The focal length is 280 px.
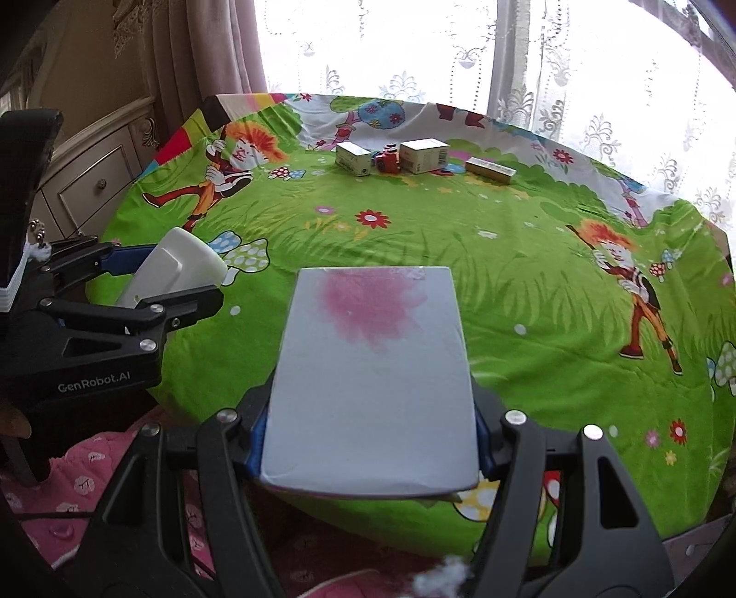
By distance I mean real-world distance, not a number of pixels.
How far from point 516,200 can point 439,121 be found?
10.22 inches

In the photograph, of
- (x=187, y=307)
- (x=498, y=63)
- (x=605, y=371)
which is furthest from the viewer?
(x=498, y=63)

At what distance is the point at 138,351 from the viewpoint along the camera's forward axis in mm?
76

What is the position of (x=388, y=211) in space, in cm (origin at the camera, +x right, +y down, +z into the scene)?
(1.7, -8.5, 31.4)

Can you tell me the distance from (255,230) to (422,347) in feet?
0.850

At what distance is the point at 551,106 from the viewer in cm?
40.4

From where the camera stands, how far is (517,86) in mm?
426

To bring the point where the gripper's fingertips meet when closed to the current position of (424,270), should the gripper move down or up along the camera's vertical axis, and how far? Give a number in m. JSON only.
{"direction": "up", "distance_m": 0.043}

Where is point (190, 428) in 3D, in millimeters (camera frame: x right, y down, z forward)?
(-58, 46, 69)

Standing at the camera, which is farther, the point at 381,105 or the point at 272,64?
the point at 272,64

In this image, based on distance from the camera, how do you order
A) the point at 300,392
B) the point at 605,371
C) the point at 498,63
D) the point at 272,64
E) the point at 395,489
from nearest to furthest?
1. the point at 395,489
2. the point at 300,392
3. the point at 605,371
4. the point at 498,63
5. the point at 272,64

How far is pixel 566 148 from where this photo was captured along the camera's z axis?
1.397 feet

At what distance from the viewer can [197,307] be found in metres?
0.124

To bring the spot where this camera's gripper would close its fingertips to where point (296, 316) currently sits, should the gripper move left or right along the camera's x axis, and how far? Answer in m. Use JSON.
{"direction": "left", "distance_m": 0.029}

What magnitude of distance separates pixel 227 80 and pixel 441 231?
1.918 feet

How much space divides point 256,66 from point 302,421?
766 mm

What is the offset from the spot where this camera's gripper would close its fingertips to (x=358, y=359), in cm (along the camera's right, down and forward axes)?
(-0.6, -1.3, -3.8)

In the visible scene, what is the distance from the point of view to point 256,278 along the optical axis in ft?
0.780

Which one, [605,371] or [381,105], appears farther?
[381,105]

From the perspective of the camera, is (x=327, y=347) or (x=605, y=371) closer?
(x=327, y=347)

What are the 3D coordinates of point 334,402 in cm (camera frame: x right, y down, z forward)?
(-1.2, 3.6, 8.2)

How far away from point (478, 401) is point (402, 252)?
7.60 inches

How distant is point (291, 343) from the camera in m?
0.095

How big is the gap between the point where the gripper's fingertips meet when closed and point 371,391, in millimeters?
46

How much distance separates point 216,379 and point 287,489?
0.139m

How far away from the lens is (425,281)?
0.111 m

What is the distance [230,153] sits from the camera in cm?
38.5
